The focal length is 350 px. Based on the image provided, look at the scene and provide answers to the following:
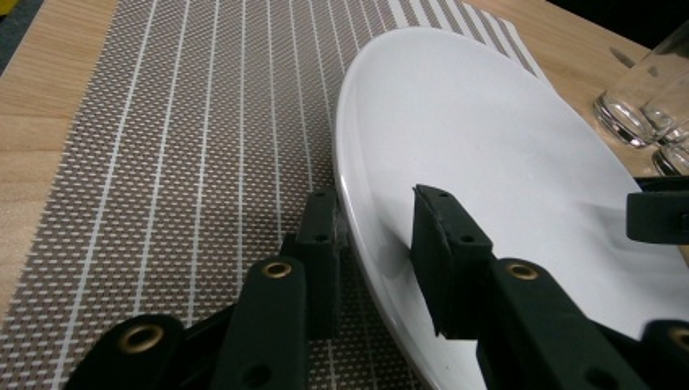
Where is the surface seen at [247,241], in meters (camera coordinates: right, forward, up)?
(-0.030, 0.111, -0.014)

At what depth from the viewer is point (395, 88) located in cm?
16.4

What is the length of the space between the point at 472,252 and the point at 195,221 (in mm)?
80

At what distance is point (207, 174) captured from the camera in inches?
4.65

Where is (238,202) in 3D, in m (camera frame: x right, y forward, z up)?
(-0.035, 0.117, -0.002)

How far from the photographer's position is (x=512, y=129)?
7.85 inches

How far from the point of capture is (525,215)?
6.78 inches

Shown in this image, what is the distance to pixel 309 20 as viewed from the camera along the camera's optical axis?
197mm

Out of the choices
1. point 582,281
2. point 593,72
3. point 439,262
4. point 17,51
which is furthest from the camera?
point 593,72

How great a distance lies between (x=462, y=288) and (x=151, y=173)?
0.097 metres

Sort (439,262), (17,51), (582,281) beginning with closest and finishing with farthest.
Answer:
1. (439,262)
2. (17,51)
3. (582,281)

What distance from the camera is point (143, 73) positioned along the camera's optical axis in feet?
0.428

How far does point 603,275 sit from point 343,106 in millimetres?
153

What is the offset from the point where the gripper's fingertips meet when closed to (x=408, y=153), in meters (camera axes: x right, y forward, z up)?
(0.018, 0.043, 0.025)

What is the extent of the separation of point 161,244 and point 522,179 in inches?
6.72

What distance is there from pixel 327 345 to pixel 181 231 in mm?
55

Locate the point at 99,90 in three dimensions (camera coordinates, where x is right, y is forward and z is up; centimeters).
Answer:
(-8.4, 11.9, 3.6)

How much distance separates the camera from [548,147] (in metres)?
0.203

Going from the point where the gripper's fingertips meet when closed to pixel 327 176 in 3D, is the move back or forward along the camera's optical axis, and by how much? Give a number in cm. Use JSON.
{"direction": "forward", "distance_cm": 2.7}

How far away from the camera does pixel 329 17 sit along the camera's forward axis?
8.19 inches

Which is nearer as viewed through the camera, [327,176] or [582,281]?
[327,176]

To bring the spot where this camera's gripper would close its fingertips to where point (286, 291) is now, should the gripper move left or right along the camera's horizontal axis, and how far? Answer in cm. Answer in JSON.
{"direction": "left", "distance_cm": 2.1}

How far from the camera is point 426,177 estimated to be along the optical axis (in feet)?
0.508

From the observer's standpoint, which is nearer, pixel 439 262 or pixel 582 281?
pixel 439 262

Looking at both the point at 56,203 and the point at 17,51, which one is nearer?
the point at 56,203

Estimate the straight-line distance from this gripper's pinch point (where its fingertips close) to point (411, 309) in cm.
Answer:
3.2

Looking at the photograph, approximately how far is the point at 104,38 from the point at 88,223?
0.261 ft
